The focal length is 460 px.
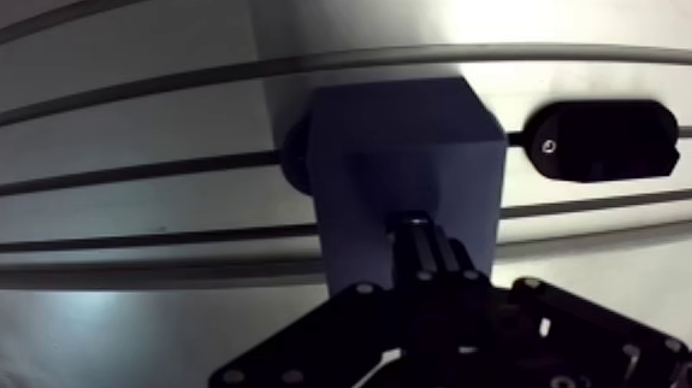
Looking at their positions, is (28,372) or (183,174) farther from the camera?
(28,372)

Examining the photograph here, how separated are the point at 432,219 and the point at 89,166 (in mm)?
200

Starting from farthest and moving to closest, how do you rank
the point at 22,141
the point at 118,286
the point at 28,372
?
the point at 28,372 > the point at 118,286 > the point at 22,141

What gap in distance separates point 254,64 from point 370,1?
0.215 feet

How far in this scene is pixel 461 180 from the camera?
172 millimetres

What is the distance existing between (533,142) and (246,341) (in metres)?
0.23

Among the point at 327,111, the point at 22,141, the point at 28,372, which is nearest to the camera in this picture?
the point at 327,111

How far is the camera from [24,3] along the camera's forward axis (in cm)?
18.8

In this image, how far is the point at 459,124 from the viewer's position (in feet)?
0.58

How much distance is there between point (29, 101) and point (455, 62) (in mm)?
239

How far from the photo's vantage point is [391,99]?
0.663 feet

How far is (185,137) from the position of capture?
0.778 feet

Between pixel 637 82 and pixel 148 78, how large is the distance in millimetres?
269

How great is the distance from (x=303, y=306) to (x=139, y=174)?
13.3cm

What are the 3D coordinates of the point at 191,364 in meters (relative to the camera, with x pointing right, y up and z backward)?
(-0.120, -0.133, -0.330)

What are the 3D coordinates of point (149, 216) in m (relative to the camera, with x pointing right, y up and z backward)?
(-0.120, -0.013, -0.266)

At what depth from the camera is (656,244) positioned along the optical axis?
270 millimetres

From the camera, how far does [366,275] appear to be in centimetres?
19.7

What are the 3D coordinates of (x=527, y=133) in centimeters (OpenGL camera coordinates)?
(9.8, 3.3, -23.4)

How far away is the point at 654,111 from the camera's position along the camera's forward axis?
0.713 feet

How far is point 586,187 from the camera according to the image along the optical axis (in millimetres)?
257

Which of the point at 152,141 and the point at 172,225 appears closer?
the point at 152,141
